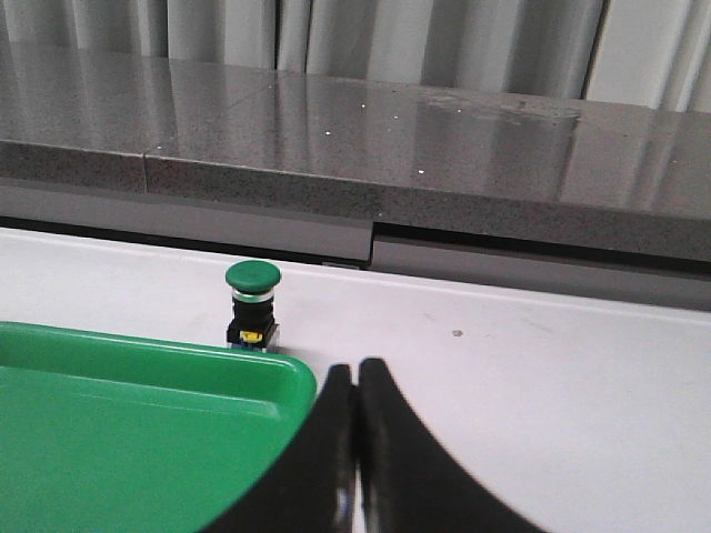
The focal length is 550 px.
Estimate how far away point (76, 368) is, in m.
0.381
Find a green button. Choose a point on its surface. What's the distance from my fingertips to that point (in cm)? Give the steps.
Where the fingertips would meet: at (365, 403), depth: about 11.7 cm
Green button: at (252, 277), depth: about 37.7 cm
Forward = object depth - fingertip depth = 37.7 - 11.7 = 26.0 cm
Right of the fingertips: about -7.1 cm
Down from the fingertips: about -1.6 cm
Straight-line distance = sqrt(forward^2 + right^2 + down^2) = sqrt(26.0^2 + (-7.1)^2 + (-1.6)^2) = 27.0 cm
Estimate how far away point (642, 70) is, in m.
0.965
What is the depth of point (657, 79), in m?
0.959
